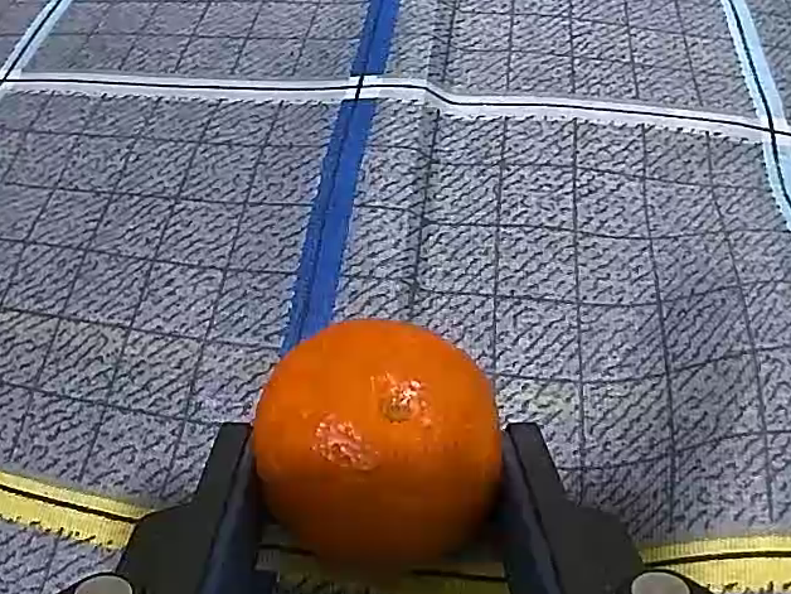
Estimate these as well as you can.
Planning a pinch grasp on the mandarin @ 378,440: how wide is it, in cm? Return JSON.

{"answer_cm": 3.5}

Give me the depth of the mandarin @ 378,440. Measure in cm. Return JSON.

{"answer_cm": 10.1}

